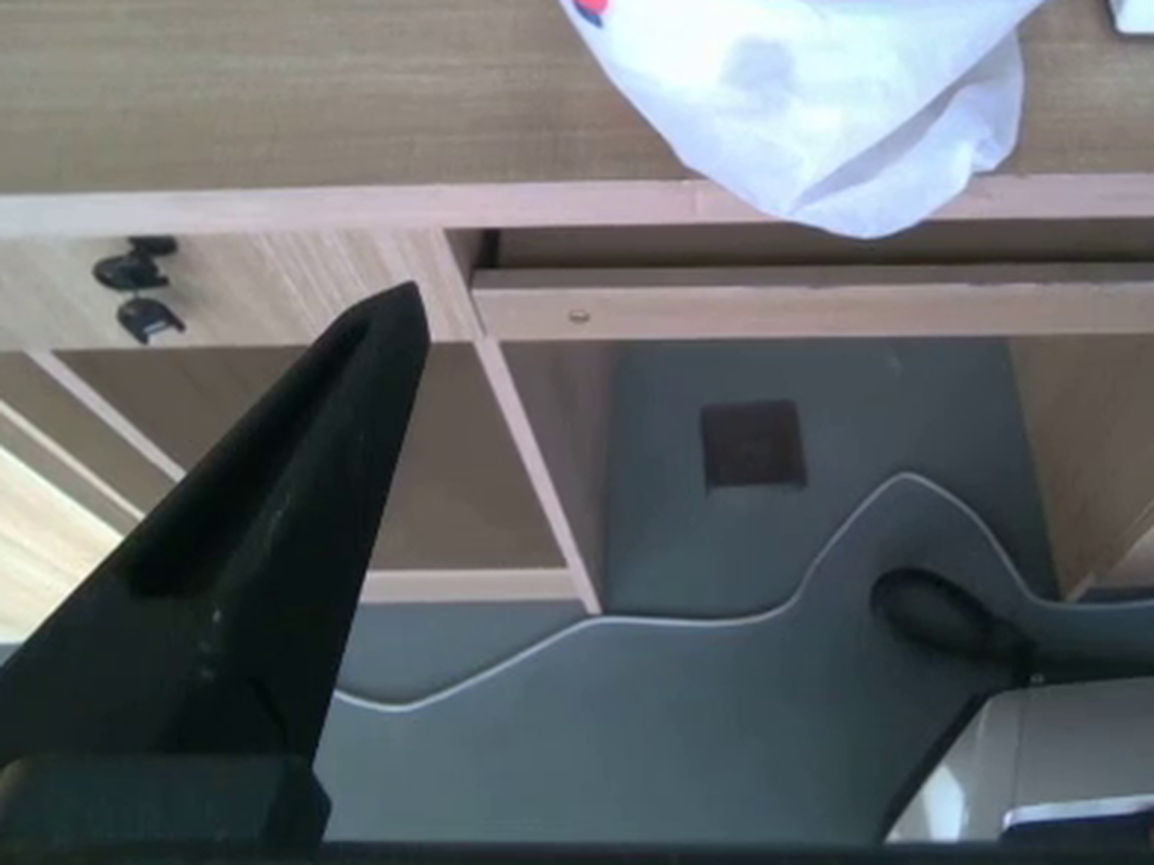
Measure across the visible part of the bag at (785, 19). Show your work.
True span ≈ 19.4 cm
Edge pixels: (574, 19), (1022, 19)
Apparent span = 1022 − 574 = 448 px
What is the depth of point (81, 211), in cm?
43.1
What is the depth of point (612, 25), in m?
0.376
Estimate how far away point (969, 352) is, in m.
1.208
